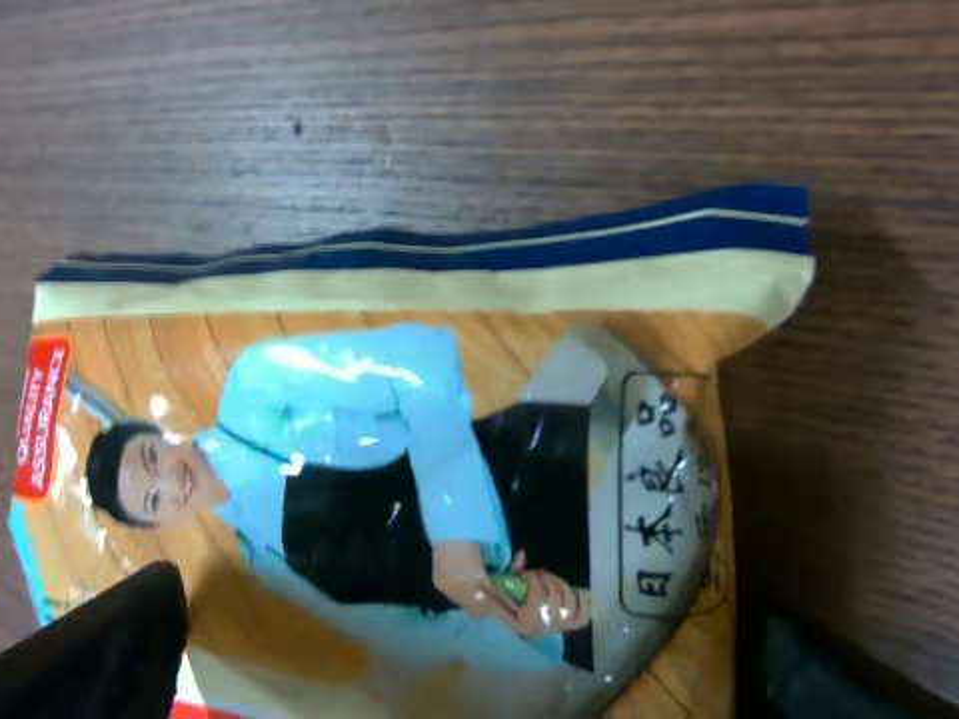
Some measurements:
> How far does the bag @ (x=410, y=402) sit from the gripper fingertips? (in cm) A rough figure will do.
4
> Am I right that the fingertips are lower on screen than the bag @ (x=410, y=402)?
yes
